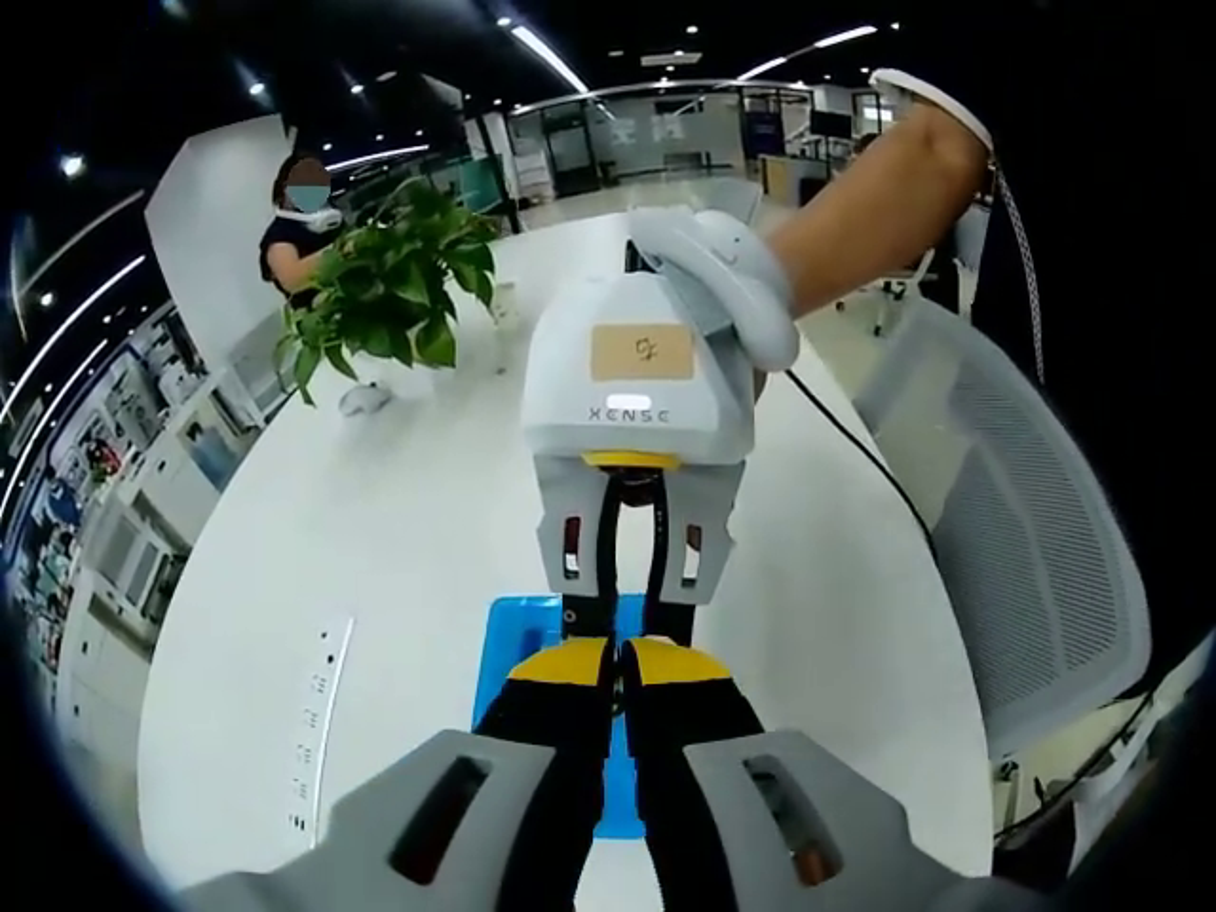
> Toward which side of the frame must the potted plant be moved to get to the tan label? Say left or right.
Right.
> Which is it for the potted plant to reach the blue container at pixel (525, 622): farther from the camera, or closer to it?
Closer.
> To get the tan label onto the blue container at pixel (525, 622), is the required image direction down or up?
Down.
